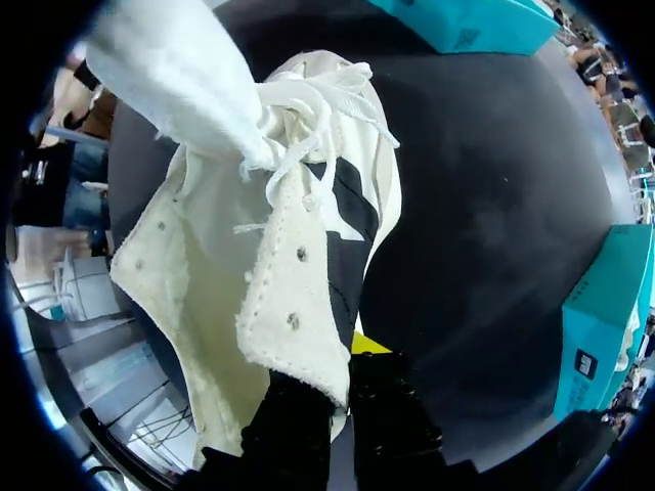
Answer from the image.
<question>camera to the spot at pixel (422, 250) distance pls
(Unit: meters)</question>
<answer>0.20 meters</answer>
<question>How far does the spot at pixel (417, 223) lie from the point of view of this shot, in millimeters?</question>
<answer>202 millimeters</answer>
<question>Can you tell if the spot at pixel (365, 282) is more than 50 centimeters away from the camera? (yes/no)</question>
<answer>no</answer>
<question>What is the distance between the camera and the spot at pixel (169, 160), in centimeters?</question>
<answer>22 centimeters</answer>
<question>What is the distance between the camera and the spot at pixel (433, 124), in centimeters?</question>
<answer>19 centimeters</answer>
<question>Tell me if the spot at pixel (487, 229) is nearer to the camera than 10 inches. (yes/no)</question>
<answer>yes</answer>
